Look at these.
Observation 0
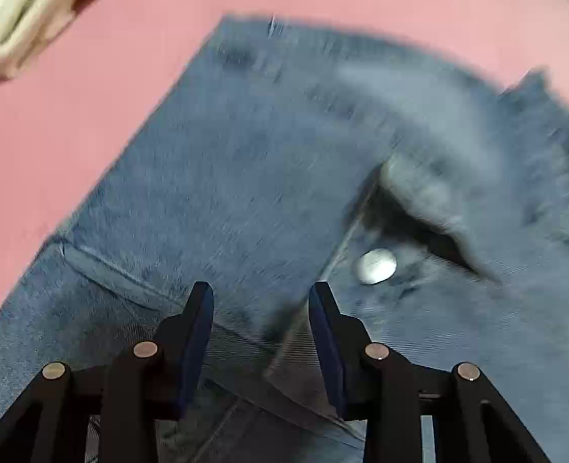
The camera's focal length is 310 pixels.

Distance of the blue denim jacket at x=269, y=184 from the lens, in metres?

0.141

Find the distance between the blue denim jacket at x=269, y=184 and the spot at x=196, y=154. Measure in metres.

0.040

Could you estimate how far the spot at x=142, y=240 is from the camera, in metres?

0.135

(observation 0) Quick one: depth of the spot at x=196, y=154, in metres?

0.147

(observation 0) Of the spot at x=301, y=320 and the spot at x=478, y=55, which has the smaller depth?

spot at x=301, y=320

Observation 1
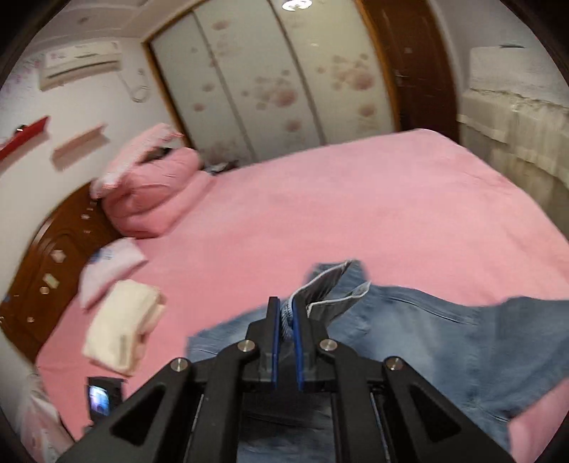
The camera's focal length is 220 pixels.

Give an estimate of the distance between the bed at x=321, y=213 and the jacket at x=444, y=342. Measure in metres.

0.477

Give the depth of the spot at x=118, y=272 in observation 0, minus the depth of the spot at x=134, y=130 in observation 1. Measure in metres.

-1.166

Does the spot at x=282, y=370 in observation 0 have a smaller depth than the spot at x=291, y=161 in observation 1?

Yes

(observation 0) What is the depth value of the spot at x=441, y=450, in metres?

0.058

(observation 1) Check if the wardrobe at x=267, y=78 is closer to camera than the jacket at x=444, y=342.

No

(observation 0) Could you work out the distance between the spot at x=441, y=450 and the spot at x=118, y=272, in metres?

0.142

